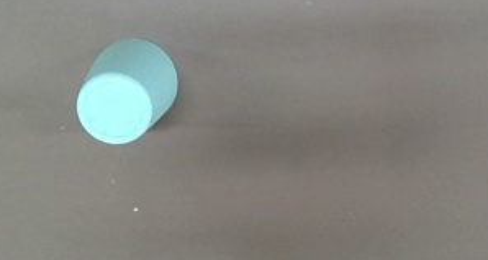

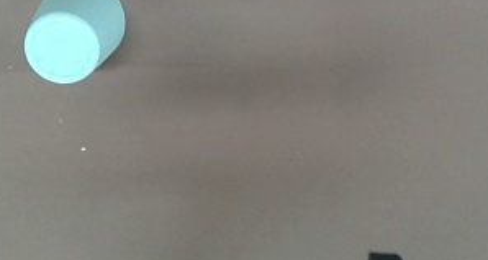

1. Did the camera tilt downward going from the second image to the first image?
no
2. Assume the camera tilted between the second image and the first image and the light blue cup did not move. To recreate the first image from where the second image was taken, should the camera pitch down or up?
up
